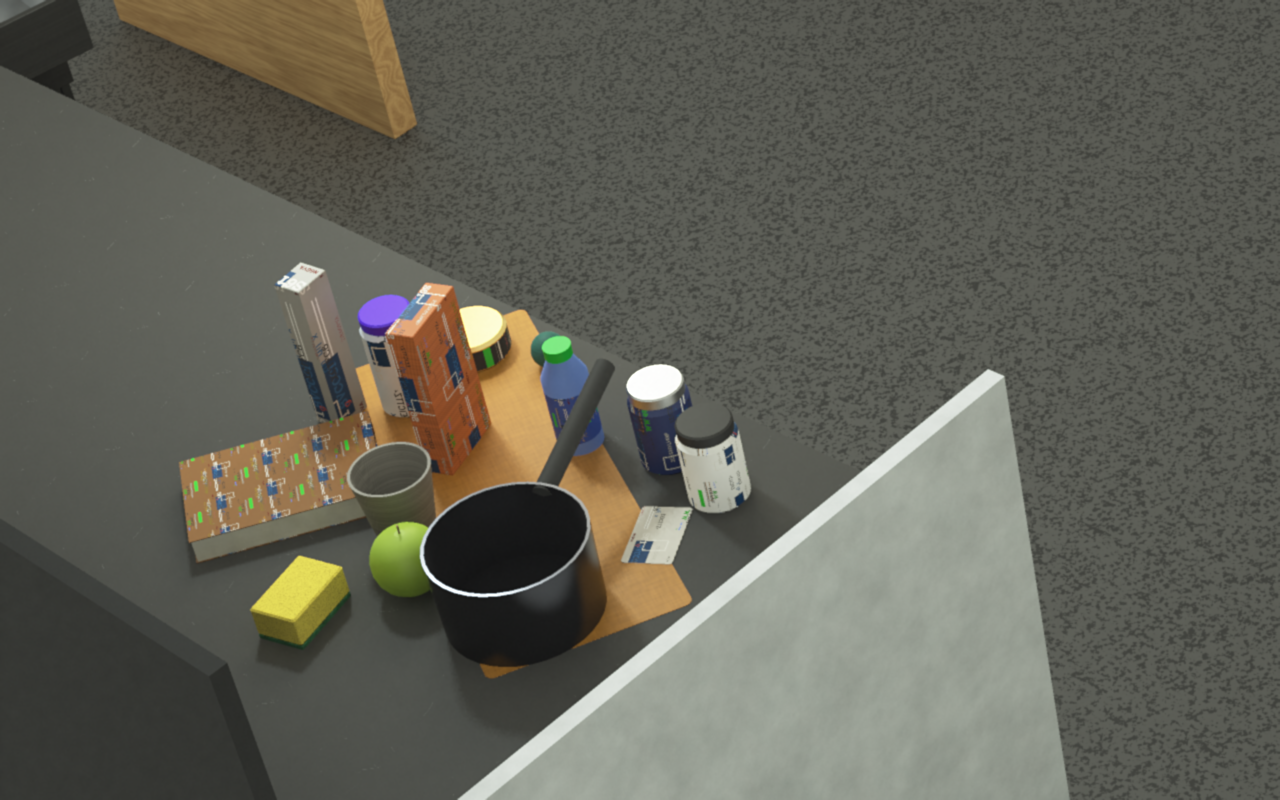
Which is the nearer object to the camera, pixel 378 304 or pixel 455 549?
pixel 455 549

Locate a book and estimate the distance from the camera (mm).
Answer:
(274, 487), 3369 mm

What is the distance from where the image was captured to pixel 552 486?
317.4 cm

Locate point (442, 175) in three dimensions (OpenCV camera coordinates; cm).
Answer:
(-31.0, -35.3, 503.3)

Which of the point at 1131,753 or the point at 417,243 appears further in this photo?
the point at 417,243

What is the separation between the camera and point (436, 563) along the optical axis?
3171mm

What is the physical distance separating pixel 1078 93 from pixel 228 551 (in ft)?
6.507

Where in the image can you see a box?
(439, 377)

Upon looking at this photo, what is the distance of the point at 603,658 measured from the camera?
310.3cm

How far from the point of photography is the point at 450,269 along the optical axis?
4821 mm

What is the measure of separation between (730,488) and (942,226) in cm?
152.5

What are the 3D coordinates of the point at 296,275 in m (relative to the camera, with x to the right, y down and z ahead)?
(-0.364, -0.132, 3.391)

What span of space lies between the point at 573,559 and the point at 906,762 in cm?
37.8

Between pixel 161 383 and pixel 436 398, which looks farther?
pixel 161 383

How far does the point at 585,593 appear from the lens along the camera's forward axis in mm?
3109

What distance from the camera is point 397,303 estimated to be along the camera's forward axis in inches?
134.66

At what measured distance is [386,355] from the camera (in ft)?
11.200

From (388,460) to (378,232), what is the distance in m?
1.674

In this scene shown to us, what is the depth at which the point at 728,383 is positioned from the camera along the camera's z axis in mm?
4465
